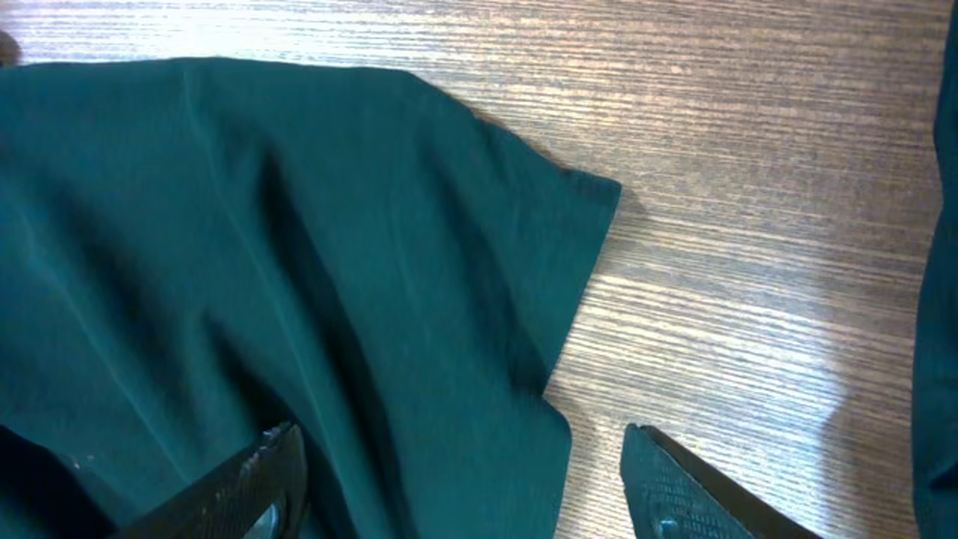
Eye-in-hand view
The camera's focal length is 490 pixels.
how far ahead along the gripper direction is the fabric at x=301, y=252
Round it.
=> 12cm
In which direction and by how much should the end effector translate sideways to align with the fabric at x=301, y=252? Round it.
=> Left by 7cm
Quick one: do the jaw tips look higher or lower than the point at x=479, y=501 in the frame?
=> Higher
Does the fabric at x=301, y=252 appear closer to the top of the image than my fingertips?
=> Yes
